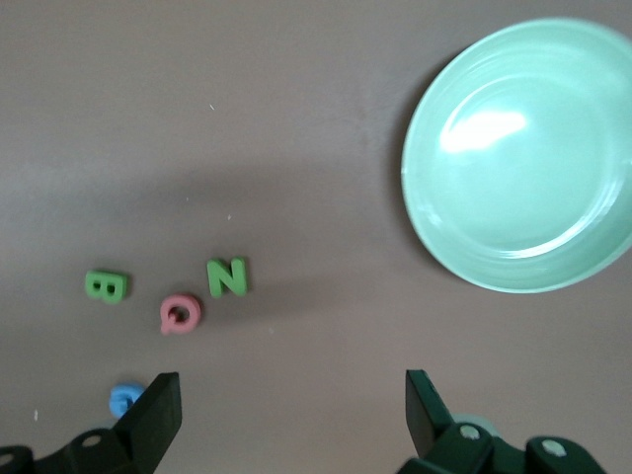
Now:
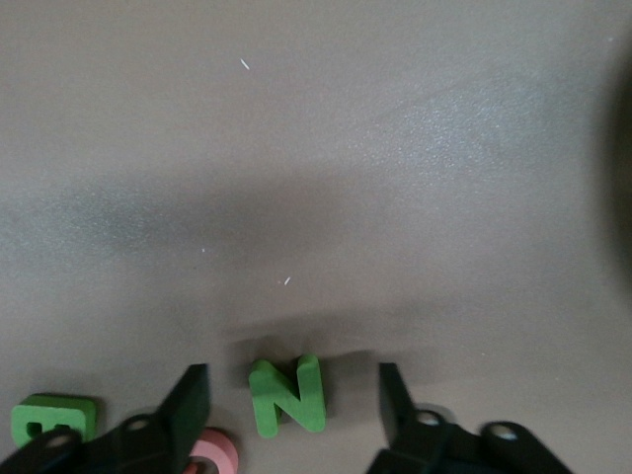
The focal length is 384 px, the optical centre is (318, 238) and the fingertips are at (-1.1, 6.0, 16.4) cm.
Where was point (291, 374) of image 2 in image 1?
[229, 266]
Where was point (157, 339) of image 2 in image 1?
[161, 244]
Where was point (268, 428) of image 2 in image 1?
[216, 292]
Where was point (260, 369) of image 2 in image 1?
[213, 262]
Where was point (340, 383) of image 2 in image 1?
[256, 273]
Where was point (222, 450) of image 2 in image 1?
[191, 302]
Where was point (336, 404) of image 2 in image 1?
[253, 283]
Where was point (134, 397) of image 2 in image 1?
[147, 274]
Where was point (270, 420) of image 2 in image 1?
[217, 288]
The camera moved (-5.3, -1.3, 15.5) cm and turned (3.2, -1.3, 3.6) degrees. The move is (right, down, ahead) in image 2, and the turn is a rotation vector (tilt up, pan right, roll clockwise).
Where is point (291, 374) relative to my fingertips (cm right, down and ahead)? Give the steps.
Same point in image 1: (229, 266)
Lens distortion: small
With the camera's turn undone = (229, 266) rotated by (-3.2, 1.3, -3.6) degrees = (240, 293)
Shift in y = 293 − 374 = -81 px
Pixels from centre = 293 − 238 = 55 px
Depth = (focal length × move down − pixels from centre × move ahead) / shift = (384 × (-1.3) − 55 × 15.5) / (-81) = (-499.2 − 852.5) / (-81) = -1351.7 / (-81) = 16.7 cm
Right of the camera = (x − centre x) × depth / focal length = (291 − 318) × 16.7 / 384 = -1.2 cm
Down from the camera = (y − centre y) × depth / focal length = (374 − 238) × 16.7 / 384 = 5.9 cm
From the fingertips = (right, down, depth) − fingertips = (-1.2, 5.9, 16.7) − (-1.1, 6.0, 16.4) = (-0.1, -0.1, 0.3) cm
Between the fingers? yes
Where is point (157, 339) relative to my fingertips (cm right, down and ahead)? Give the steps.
Same point in image 1: (161, 244)
Lens distortion: small
With the camera's turn undone = (161, 244) rotated by (-3.2, 1.3, -3.6) degrees = (172, 275)
Shift in y = 275 − 339 = -64 px
Pixels from centre = 275 − 238 = 37 px
Depth = (focal length × move down − pixels from centre × move ahead) / shift = (384 × (-1.3) − 37 × 15.5) / (-64) = (-499.2 − 573.5) / (-64) = -1072.7 / (-64) = 16.8 cm
Right of the camera = (x − centre x) × depth / focal length = (157 − 318) × 16.8 / 384 = -7.0 cm
Down from the camera = (y − centre y) × depth / focal length = (339 − 238) × 16.8 / 384 = 4.4 cm
From the fingertips = (right, down, depth) − fingertips = (-7.0, 4.4, 16.8) − (-1.1, 6.0, 16.4) = (-5.9, -1.6, 0.4) cm
Between the fingers? no
